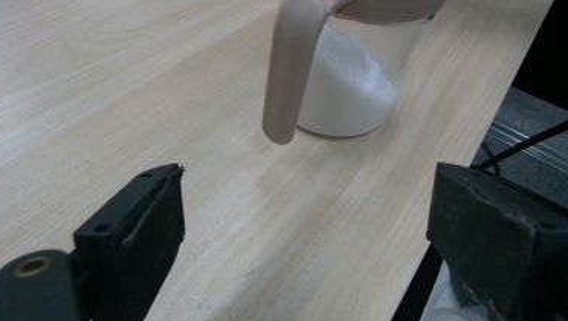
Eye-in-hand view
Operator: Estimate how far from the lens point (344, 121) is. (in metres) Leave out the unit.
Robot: 0.190
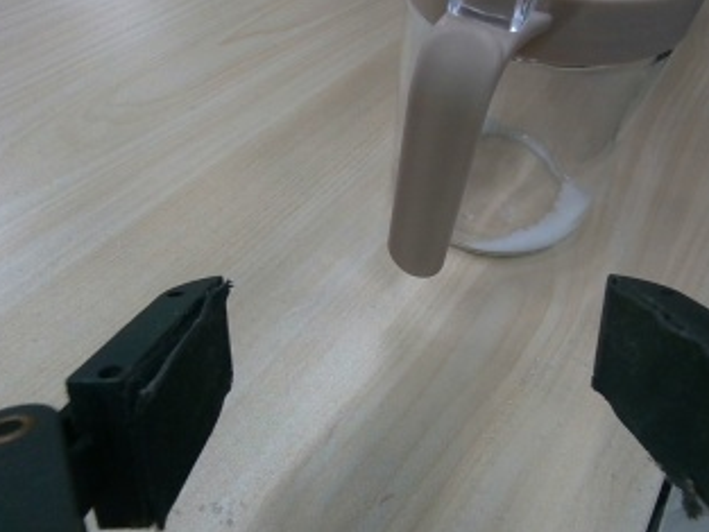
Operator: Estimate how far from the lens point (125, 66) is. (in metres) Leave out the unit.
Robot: 0.253
